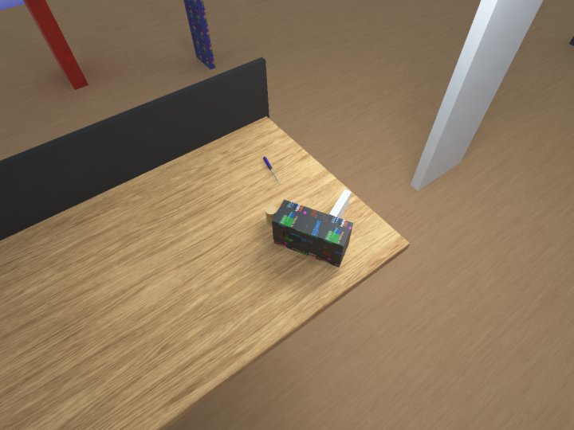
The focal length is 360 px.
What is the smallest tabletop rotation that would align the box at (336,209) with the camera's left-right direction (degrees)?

60

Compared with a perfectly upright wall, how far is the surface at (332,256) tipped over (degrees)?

0

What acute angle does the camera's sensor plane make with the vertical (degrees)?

53

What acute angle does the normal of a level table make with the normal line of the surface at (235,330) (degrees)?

0

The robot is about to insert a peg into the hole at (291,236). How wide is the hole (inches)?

2.0

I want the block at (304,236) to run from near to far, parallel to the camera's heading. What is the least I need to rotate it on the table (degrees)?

65

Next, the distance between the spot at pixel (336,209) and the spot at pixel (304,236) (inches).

5.4

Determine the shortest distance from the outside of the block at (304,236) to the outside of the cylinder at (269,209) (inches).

0.7

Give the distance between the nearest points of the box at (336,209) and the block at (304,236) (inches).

1.3

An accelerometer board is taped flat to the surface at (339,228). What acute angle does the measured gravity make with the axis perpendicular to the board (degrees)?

0

